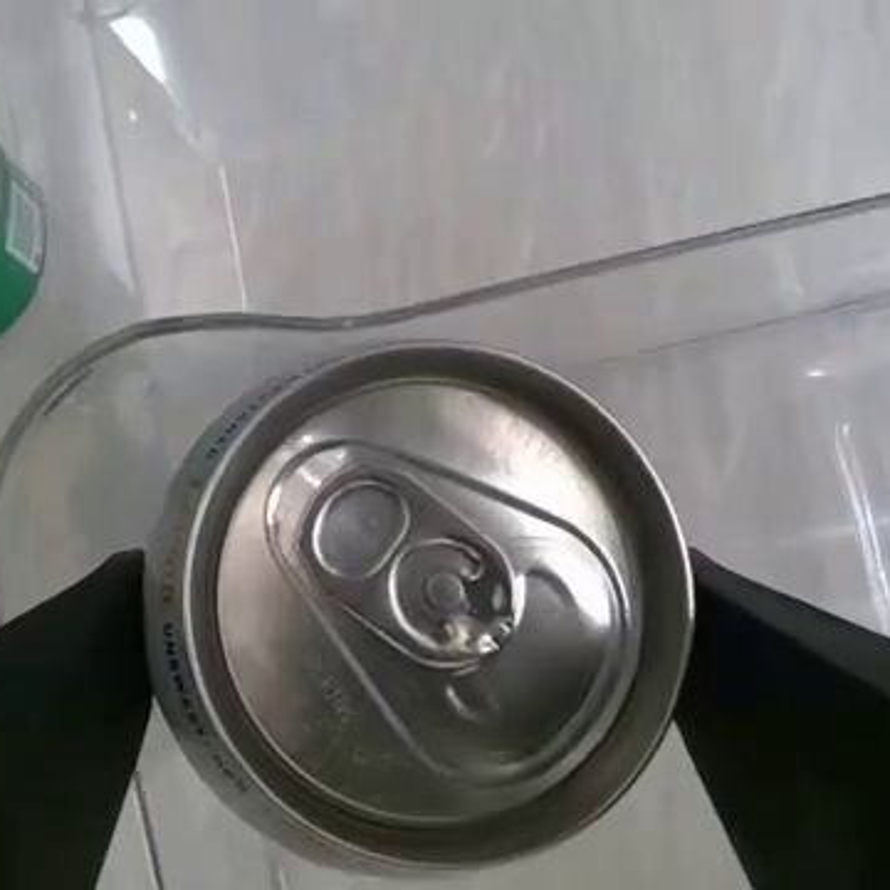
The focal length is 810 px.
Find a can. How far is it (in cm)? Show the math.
Position in the image: (423, 594)
Edges: (147, 608), (693, 608)
Size in pixels = 693 - 147 = 546 px
Physical size: about 6.2 cm
Distance from the camera = focal length * physical size / size in pixels = 810 * 6.2 / 546 = 9.2 cm
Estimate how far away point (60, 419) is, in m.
0.213
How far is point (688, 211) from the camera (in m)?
0.224
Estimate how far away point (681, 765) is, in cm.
21.1
